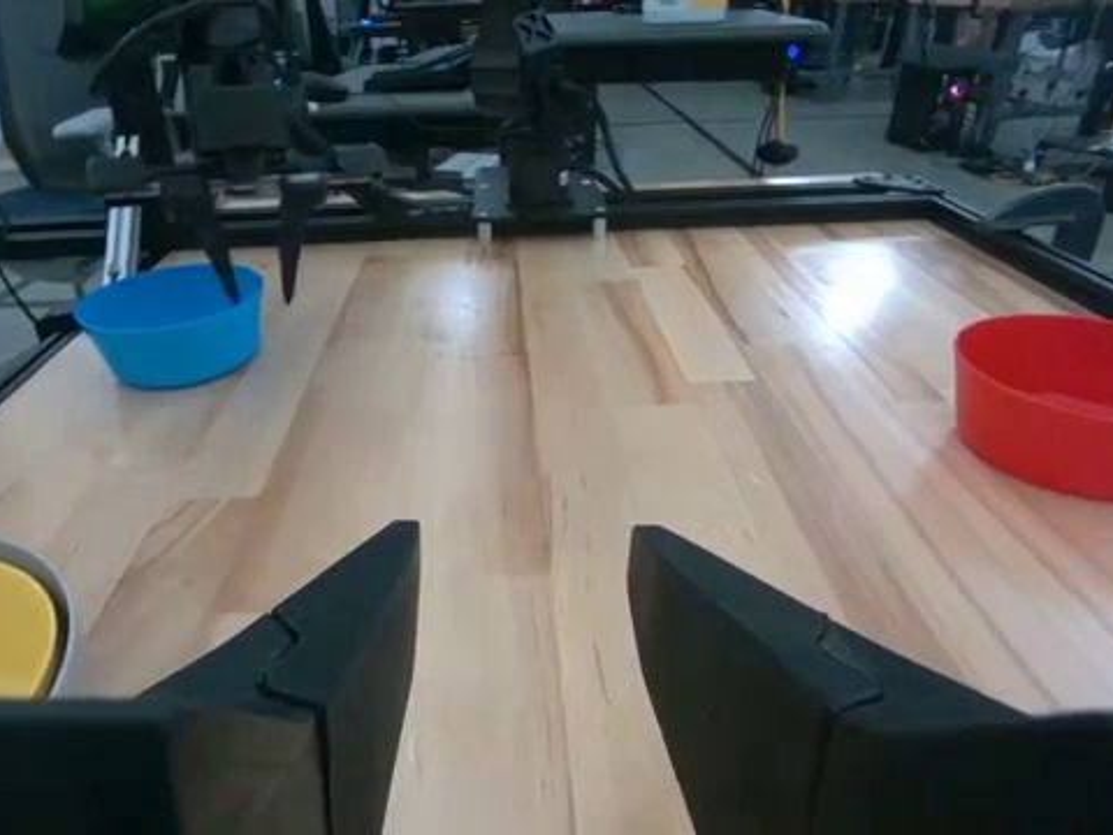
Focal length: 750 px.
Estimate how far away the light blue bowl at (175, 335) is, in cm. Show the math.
Actual span ≈ 10.1 cm
Edges: (97, 343), (261, 310)
Apparent span = √((261 − 97)² + (343 − 310)²) = 167 px
Depth = focal length × actual span / apparent span = 750 × 10.1 / 167 = 45.4 cm
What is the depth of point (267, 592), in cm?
31.4
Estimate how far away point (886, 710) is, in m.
0.058
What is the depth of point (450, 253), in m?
0.683
